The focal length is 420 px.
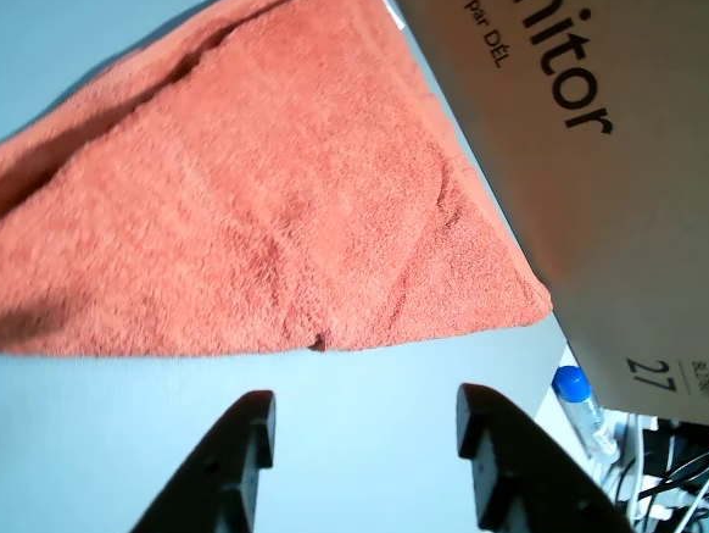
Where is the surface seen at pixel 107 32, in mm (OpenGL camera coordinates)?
(-110, 104, -189)

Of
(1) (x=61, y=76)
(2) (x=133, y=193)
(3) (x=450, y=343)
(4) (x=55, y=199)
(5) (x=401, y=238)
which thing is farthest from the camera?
(3) (x=450, y=343)

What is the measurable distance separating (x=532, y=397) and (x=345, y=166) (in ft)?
0.937

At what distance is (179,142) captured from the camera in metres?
0.169

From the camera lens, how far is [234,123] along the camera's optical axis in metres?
0.194

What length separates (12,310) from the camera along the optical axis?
0.129 metres

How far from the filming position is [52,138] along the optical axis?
16.4cm

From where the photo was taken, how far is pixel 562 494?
8.1 cm

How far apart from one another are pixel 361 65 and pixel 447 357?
207mm

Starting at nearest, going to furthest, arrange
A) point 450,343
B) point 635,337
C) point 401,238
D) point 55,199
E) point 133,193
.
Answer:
point 55,199, point 133,193, point 401,238, point 450,343, point 635,337

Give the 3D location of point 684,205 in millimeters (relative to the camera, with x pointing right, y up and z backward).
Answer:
(217, 39, -299)

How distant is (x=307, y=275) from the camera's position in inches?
7.89

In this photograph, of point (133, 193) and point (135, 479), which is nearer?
point (133, 193)

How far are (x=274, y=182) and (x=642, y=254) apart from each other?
288 millimetres

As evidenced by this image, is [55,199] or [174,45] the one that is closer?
[55,199]

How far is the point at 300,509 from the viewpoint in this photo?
0.745 ft

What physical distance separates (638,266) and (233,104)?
0.321 meters

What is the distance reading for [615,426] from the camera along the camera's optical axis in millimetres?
506

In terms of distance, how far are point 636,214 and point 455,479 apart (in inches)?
9.15

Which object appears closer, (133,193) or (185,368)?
(133,193)

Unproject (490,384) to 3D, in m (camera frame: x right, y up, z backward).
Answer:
(0.112, -0.098, -0.352)

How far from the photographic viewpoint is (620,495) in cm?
46.1

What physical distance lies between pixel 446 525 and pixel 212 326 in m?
0.246
